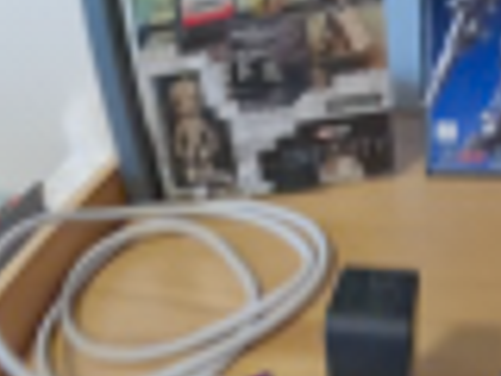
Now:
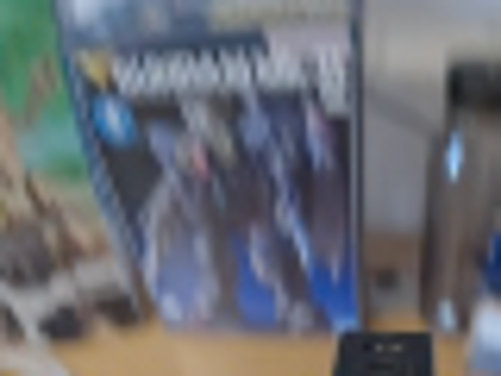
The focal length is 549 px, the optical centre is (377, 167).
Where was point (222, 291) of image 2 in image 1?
out of view
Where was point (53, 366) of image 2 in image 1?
[276, 210]
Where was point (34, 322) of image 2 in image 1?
[256, 154]
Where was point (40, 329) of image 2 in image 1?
[262, 164]
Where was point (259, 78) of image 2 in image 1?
out of view
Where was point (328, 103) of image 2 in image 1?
out of view
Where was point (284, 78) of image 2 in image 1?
out of view
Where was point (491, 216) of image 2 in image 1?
out of view
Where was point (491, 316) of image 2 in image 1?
out of view
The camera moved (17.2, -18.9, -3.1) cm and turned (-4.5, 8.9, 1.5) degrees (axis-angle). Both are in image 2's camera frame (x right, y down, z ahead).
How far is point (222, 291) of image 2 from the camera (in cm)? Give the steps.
Same point in image 1: out of view, so can't triangulate
Depth ≈ 44.3 cm
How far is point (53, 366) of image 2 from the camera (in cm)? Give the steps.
Same point in image 1: (276, 210)
Lens distortion: too large to triangulate
Depth ≈ 43.2 cm
